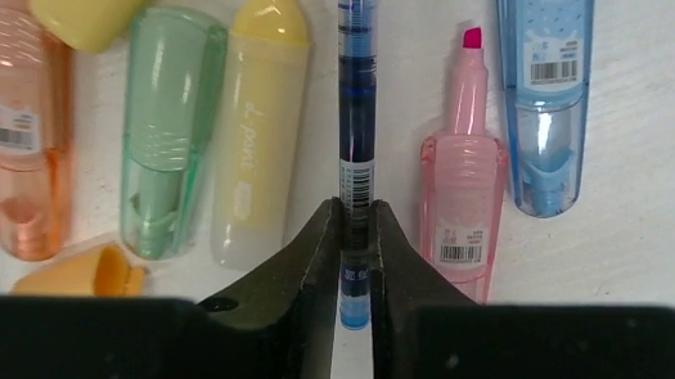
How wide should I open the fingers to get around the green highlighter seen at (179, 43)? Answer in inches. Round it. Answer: 1 in
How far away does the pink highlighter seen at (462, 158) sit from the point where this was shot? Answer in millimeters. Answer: 155 mm.
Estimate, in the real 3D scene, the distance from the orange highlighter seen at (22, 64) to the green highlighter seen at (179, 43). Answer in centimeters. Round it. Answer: ~5 cm
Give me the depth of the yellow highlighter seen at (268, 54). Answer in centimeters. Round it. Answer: The depth is 15 cm.
